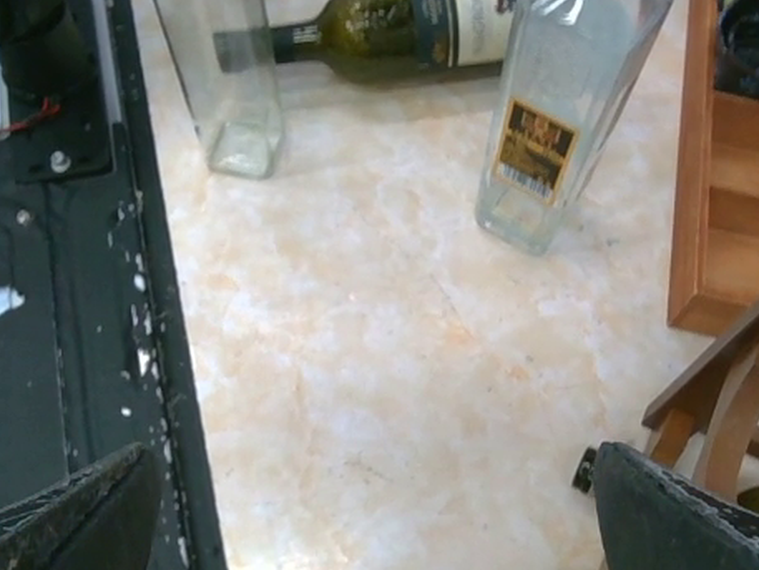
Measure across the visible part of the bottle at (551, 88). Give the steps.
Real size ≈ 6.8 cm
Edge pixels: (504, 67), (617, 119)
Apparent size = √((617 - 504)² + (119 - 67)²) = 124 px
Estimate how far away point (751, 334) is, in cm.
34.1
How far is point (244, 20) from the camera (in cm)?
43.0
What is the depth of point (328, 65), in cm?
58.3
